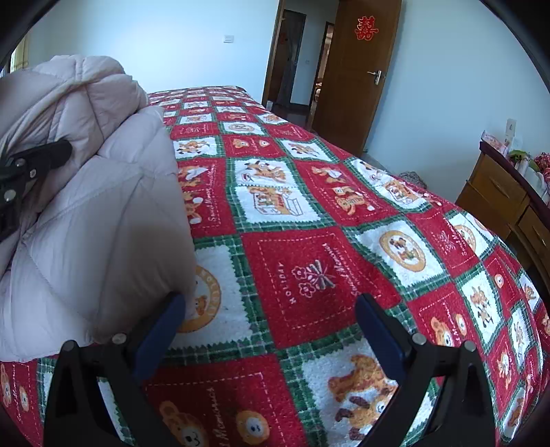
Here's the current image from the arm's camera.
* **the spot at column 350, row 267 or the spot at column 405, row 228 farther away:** spot at column 405, row 228
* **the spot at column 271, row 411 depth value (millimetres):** 86
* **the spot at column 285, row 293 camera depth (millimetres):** 145
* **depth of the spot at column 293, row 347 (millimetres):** 116
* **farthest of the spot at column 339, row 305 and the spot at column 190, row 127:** spot at column 190, row 127
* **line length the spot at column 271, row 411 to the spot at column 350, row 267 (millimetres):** 121
